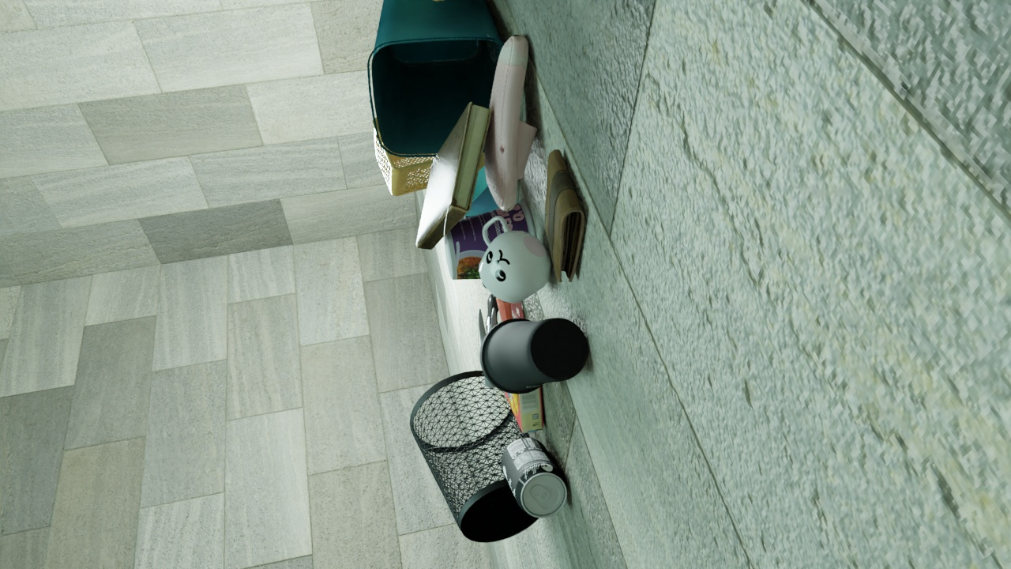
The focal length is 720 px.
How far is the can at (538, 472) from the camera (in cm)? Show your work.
Edge pixels: (511, 442), (554, 513)
Physical size across the line of sight ≈ 13.0 cm
Size in the image = √((554 - 511)² + (513 - 442)²) = 83 px
Distance = focal length × physical size / size in the image = 720 × 13.0 / 83 = 112.8 cm
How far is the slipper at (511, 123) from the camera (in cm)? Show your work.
Edge pixels: (522, 35), (503, 210)
Physical size across the line of sight ≈ 22.4 cm
Size in the image = √((522 - 503)² + (210 - 35)²) = 176 px
Distance = focal length × physical size / size in the image = 720 × 22.4 / 176 = 91.6 cm
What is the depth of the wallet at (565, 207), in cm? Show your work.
Edge pixels: (562, 154), (556, 281)
Physical size across the line of sight ≈ 14.4 cm
Size in the image = √((562 - 556)² + (281 - 154)²) = 127 px
Distance = focal length × physical size / size in the image = 720 × 14.4 / 127 = 81.6 cm
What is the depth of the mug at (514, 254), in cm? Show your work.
Edge pixels: (504, 218), (505, 302)
Physical size across the line of sight ≈ 11.2 cm
Size in the image = √((505 - 504)² + (302 - 218)²) = 84 px
Distance = focal length × physical size / size in the image = 720 × 11.2 / 84 = 96.0 cm
